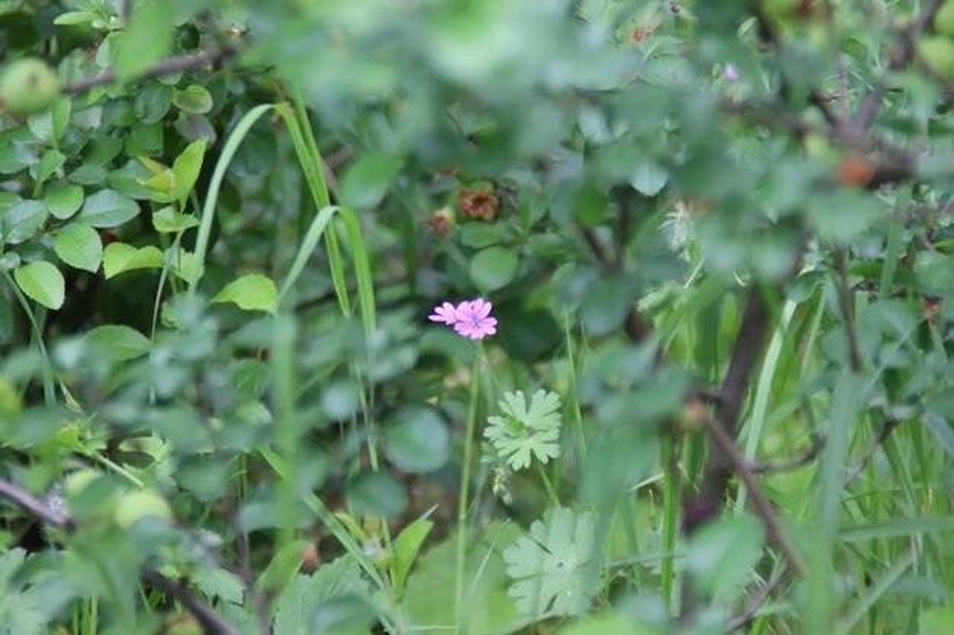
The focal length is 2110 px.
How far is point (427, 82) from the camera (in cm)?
61.0
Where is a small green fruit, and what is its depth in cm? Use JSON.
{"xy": [140, 507], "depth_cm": 70.0}
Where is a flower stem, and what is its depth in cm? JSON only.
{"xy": [467, 475], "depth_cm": 96.5}
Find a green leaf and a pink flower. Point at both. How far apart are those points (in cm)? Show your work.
Green leaf: pixel (555, 565), depth ~ 90.9 cm
Pink flower: pixel (467, 317), depth ~ 97.2 cm
Offset in the image plane ~ 11.3 cm
Depth offset = 97.2 - 90.9 = 6.3 cm
Total distance = sqrt(offset in the image plane**2 + depth offset**2) = sqrt(11.3**2 + 6.3**2) = 12.9 cm
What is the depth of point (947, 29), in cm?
70.6
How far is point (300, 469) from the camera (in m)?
0.694
